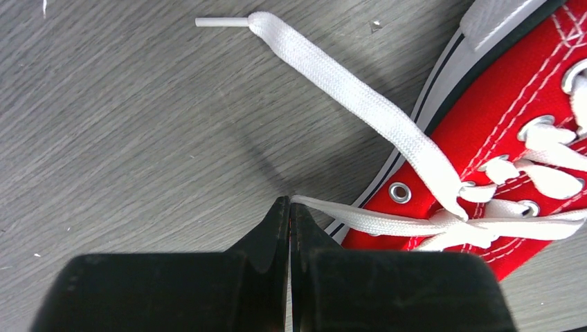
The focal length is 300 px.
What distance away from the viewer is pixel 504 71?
0.084 m

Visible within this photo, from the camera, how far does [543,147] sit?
89 mm

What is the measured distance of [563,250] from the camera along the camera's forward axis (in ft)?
0.615

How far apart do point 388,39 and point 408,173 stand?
50 millimetres

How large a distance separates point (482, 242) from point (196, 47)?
13.0 cm

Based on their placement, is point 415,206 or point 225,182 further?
point 225,182

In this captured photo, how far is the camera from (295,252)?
0.258ft

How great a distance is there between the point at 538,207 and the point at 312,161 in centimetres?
9.0

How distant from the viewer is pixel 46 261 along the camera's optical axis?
0.183m

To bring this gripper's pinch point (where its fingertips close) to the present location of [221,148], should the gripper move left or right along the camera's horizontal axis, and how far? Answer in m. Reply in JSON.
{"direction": "left", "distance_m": 0.030}

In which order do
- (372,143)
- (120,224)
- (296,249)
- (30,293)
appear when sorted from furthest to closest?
(30,293)
(120,224)
(372,143)
(296,249)

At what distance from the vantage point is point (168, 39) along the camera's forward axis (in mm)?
109

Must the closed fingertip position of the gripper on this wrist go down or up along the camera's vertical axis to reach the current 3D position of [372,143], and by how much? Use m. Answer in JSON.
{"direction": "up", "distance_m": 0.029}

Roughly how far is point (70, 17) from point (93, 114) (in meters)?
0.038

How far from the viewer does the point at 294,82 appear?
0.394ft

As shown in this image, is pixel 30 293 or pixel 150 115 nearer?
pixel 150 115

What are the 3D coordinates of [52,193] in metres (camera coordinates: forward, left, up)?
(0.151, 0.123, -0.014)

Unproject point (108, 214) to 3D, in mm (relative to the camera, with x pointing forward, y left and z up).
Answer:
(160, 100, -26)

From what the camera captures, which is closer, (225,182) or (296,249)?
(296,249)

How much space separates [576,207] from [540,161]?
28 mm

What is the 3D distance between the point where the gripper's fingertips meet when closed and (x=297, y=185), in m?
0.011

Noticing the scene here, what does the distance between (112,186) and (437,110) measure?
151 mm

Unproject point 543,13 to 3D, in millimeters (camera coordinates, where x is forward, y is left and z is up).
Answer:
(76, -64, 40)

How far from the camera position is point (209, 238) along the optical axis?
6.82 inches

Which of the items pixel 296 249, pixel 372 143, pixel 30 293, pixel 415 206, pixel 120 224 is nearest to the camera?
pixel 296 249

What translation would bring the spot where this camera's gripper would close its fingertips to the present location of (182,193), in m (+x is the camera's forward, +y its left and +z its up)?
(0.004, 0.054, 0.005)

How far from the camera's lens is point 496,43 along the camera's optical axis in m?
0.085
